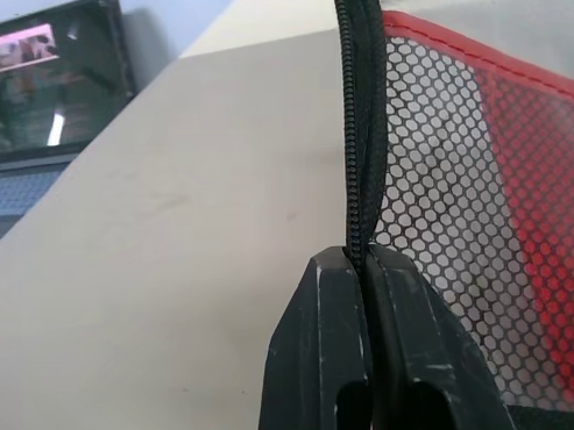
How far off is pixel (468, 77) from pixel (460, 206) (cm)?
Approx. 4 centimeters.
How much farther from the viewer is pixel (45, 109) than pixel (498, 327) (cm)?
Approx. 77 centimeters.
distance from camera to pixel (16, 30) (cm)?
Approx. 82 centimeters.
Find the distance between pixel (460, 206) and the camera. (Unit: cm)
Approx. 11 centimeters.
What's the depth of pixel (316, 319) in this frame (cm)?
Approx. 7 centimeters.
Please give distance of pixel (16, 30) from pixel (498, 327). (Unit: cm)
Approx. 94 centimeters.
How far do you reckon pixel (445, 48) is from pixel (316, 319) (cm)?
Approx. 10 centimeters.
Report the depth value at pixel (468, 77). (Unit: cm)
Approx. 13 centimeters.
